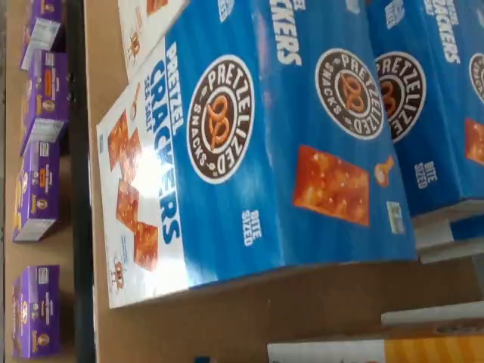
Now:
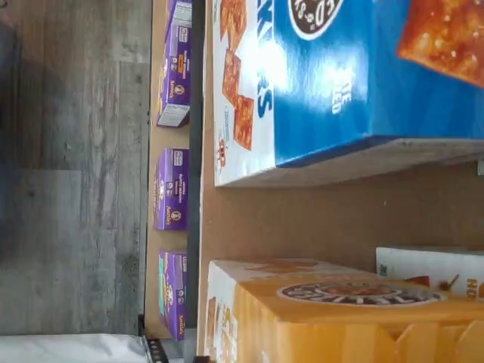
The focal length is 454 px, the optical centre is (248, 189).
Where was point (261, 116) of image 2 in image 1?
[167, 243]
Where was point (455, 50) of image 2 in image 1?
[331, 197]
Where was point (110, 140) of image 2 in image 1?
out of view
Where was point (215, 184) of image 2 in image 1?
[110, 306]
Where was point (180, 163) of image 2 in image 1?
[46, 281]
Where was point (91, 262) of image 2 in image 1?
out of view
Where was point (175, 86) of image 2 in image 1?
[37, 201]
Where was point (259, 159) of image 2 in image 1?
[167, 282]
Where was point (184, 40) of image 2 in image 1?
[46, 154]
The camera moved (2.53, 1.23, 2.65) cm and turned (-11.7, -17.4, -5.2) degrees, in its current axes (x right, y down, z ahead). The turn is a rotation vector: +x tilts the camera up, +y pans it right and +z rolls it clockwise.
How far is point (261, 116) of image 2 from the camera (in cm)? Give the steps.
In image 1: (167, 243)
Lens distortion: small
Without the rotation = (167, 243) rotated by (11.7, 17.4, 5.2) degrees = (306, 148)
Parallax in x = 306 - 261 = 45 px
Pixels from centre = 306 - 248 = 58 px
Depth = (focal length * move right - pixels from centre * move ahead) / parallax = (454 * 2.53 - 58 * 2.65) / 45 = (1148.62 - 153.7) / 45 = 994.92 / 45 = 22.1 cm
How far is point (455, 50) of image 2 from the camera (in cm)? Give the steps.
In image 1: (331, 197)
Lens distortion: small
Without the rotation = (331, 197) rotated by (11.7, 17.4, 5.2) degrees = (493, 114)
Parallax in y = 114 - 50 = 64 px
Pixels from centre = 114 - 189 = -75 px
Depth = (focal length * move down - pixels from centre * move ahead) / parallax = (454 * 1.23 - (-75) * 2.65) / 64 = (558.42 - (-198.75)) / 64 = 757.17 / 64 = 11.8 cm
